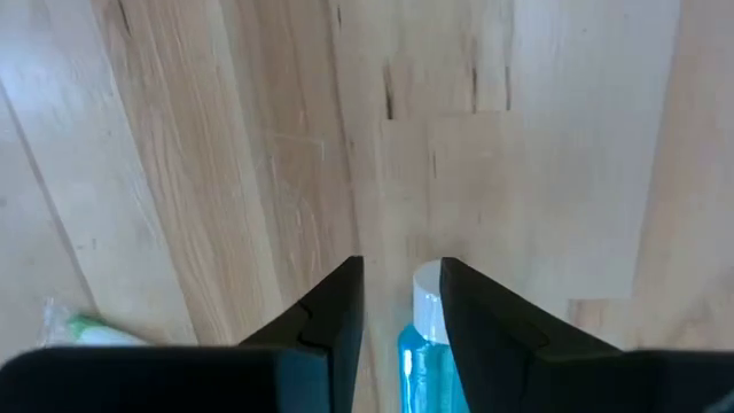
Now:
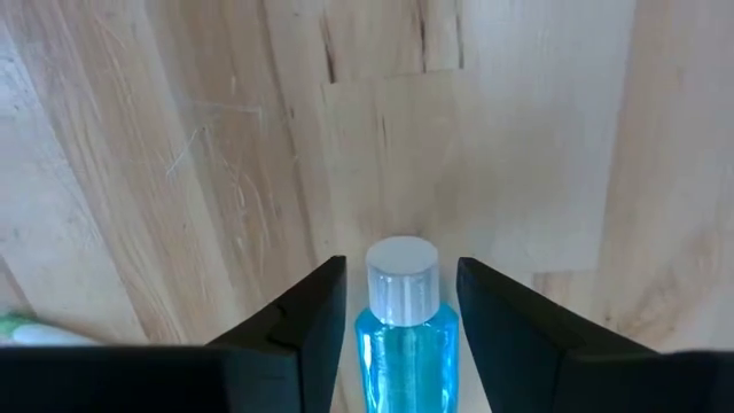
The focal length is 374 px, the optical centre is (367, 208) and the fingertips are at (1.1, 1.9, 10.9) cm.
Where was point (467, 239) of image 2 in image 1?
[507, 265]
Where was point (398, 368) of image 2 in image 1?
[436, 384]
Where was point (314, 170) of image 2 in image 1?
[368, 196]
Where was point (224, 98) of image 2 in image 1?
[291, 130]
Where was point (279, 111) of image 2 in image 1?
[339, 143]
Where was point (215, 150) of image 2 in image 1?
[278, 176]
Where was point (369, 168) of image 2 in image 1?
[419, 196]
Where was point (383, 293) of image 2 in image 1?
[428, 311]
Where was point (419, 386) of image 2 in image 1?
[454, 400]
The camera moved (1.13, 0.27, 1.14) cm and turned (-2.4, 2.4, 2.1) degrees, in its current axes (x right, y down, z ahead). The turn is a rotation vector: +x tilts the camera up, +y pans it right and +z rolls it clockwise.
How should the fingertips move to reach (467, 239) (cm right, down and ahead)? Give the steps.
Same point in image 1: (507, 265)
Lens distortion: small
With the camera's turn undone = (507, 265) rotated by (2.4, -2.4, -2.1) degrees = (490, 244)
Disparity in x = 490 - 467 = 23 px
Pixels from centre = 490 - 367 = 123 px
Depth = (focal length * move right - pixels from centre * move ahead) / disparity = (374 * 1.13 - 123 * 1.14) / 23 = (422.62 - 140.22) / 23 = 282.4 / 23 = 12.3 cm
Right of the camera = (x - centre x) * depth / focal length = (467 - 367) * 12.3 / 374 = 3.3 cm
Down from the camera = (y - centre y) * depth / focal length = (239 - 208) * 12.3 / 374 = 1.0 cm
Offset = (right, down, depth) - fingertips = (3.3, 1.0, 12.3) - (1.1, 1.9, 10.9) = (2.2, -0.9, 1.4) cm
Between the fingers? no
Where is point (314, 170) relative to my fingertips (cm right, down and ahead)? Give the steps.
Same point in image 1: (368, 196)
Lens distortion: small
With the camera's turn undone = (368, 196) rotated by (2.4, -2.4, -2.1) degrees = (352, 181)
Disparity in x = 352 - 314 = 38 px
Pixels from centre = 352 - 367 = -15 px
Depth = (focal length * move right - pixels from centre * move ahead) / disparity = (374 * 1.13 - (-15) * 1.14) / 38 = (422.62 - (-17.1)) / 38 = 439.72 / 38 = 11.6 cm
Right of the camera = (x - centre x) * depth / focal length = (314 - 367) * 11.6 / 374 = -1.6 cm
Down from the camera = (y - centre y) * depth / focal length = (170 - 208) * 11.6 / 374 = -1.2 cm
Offset = (right, down, depth) - fingertips = (-1.6, -1.2, 11.6) - (1.1, 1.9, 10.9) = (-2.7, -3.1, 0.7) cm
Between the fingers? no
